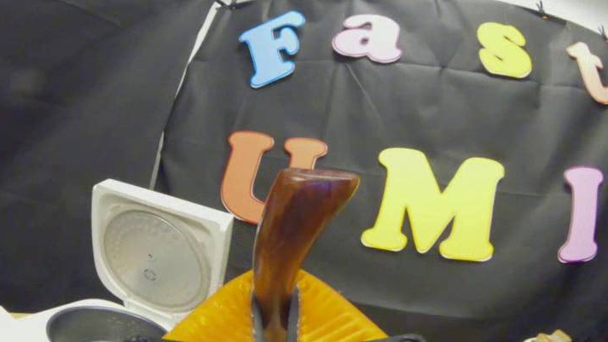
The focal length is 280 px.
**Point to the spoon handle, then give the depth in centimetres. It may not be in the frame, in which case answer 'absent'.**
(292, 225), 10 cm

